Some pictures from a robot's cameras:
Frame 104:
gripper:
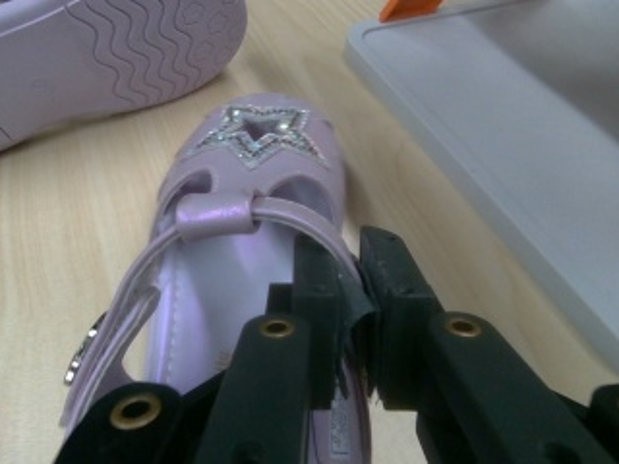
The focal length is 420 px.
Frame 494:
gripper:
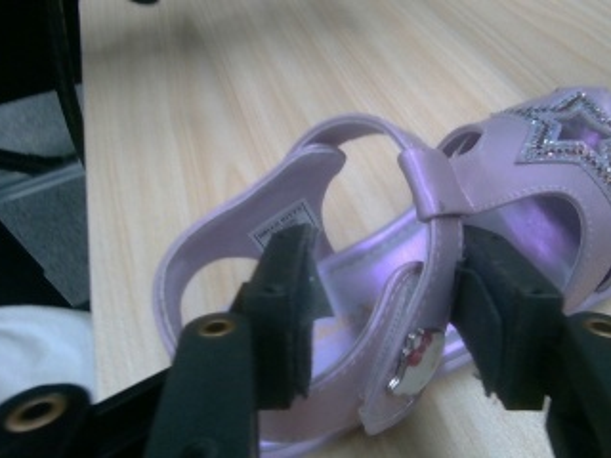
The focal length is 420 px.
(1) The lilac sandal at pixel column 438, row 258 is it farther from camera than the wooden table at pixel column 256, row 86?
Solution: No.
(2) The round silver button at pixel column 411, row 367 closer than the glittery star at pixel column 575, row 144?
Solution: Yes.
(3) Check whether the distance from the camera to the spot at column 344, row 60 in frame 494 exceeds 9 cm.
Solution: Yes.
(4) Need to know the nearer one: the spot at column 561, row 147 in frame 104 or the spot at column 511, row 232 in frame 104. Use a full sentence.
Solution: Of the spot at column 561, row 147 in frame 104 and the spot at column 511, row 232 in frame 104, the lower depth value goes to the spot at column 511, row 232 in frame 104.
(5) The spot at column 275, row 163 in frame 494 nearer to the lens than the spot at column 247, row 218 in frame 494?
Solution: No.
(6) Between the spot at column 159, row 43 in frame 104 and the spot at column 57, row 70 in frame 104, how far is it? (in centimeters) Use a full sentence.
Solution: The spot at column 57, row 70 in frame 104 and the spot at column 159, row 43 in frame 104 are 4.4 cm apart.
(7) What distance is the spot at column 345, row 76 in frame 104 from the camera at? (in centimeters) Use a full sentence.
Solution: The spot at column 345, row 76 in frame 104 has a depth from the camera of 24.5 cm.
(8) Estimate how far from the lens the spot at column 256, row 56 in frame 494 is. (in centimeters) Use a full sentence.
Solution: Looking through the camera, the spot at column 256, row 56 in frame 494 is about 24.6 cm away.
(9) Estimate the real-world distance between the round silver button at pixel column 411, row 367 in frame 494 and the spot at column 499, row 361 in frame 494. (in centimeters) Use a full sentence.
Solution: A string stretched from the round silver button at pixel column 411, row 367 in frame 494 to the spot at column 499, row 361 in frame 494 would measure 2.0 cm.
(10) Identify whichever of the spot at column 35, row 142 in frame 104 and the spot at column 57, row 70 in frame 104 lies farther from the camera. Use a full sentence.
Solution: Of the spot at column 35, row 142 in frame 104 and the spot at column 57, row 70 in frame 104, the more remote from the camera is the spot at column 35, row 142 in frame 104.
